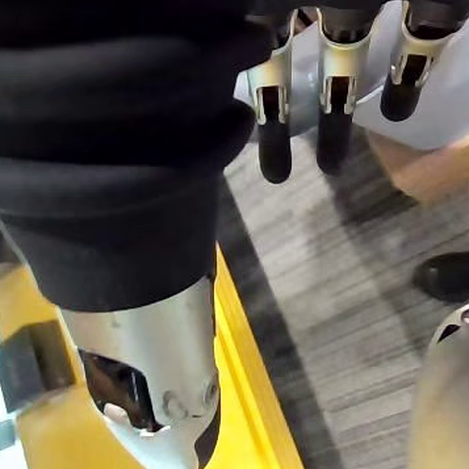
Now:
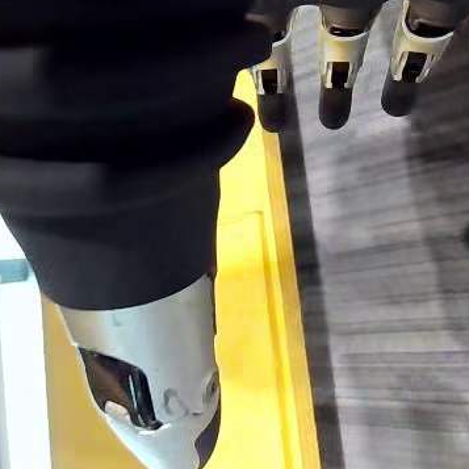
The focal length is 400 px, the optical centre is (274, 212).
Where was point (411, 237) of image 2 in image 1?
[369, 295]
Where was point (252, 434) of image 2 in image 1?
out of view
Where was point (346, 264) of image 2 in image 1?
[320, 337]
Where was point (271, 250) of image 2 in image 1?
[233, 354]
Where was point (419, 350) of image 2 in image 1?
[411, 406]
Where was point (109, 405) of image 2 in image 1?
on the gripper
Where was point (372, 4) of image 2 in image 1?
on the gripper
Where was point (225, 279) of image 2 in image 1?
hidden
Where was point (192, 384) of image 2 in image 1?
on the gripper
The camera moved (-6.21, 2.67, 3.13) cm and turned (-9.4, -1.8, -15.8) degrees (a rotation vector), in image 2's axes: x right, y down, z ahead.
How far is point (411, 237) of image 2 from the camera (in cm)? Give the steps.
In image 1: (369, 295)
Lens distortion: small
Corrected for the turn = (369, 295) rotated by (9.4, 1.8, 15.8) degrees = (363, 253)
Parallax in x = 363 - 411 = -48 px
Pixels from centre = 363 - 274 = 89 px
Depth = (focal length * move right - pixels from centre * move ahead) / parallax = (400 * (-6.21) - 89 * 3.13) / (-48) = (-2484 - 278.57) / (-48) = -2762.57 / (-48) = 57.6 cm
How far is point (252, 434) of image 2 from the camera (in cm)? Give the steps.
In image 1: out of view, so can't triangulate
Estimated depth ≈ 43.5 cm
